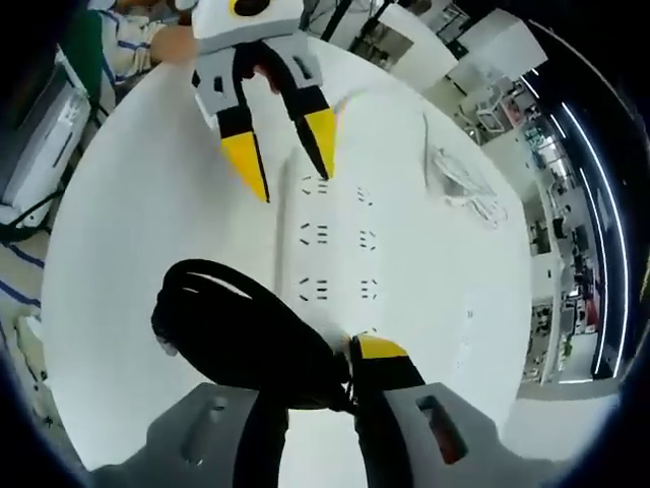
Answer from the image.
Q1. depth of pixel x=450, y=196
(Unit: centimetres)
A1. 29.3

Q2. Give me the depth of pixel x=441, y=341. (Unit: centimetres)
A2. 24.7

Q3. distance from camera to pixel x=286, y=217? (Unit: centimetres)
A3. 19.9

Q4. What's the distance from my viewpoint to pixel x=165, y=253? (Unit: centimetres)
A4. 14.7

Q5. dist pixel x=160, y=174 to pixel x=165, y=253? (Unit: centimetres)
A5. 8.0

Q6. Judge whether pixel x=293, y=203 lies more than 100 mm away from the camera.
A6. Yes.

